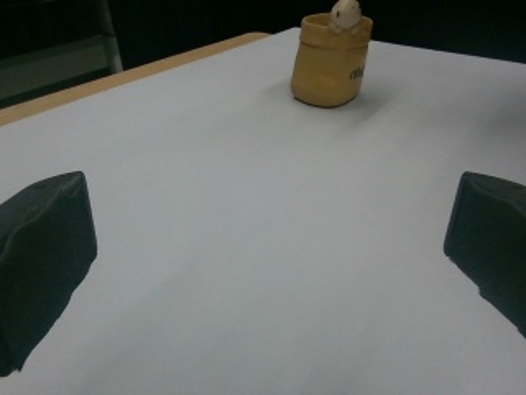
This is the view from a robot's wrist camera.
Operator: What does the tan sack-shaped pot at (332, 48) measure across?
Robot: 6.9 centimeters
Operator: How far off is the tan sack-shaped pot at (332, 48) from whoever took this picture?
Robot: 34.3 centimeters
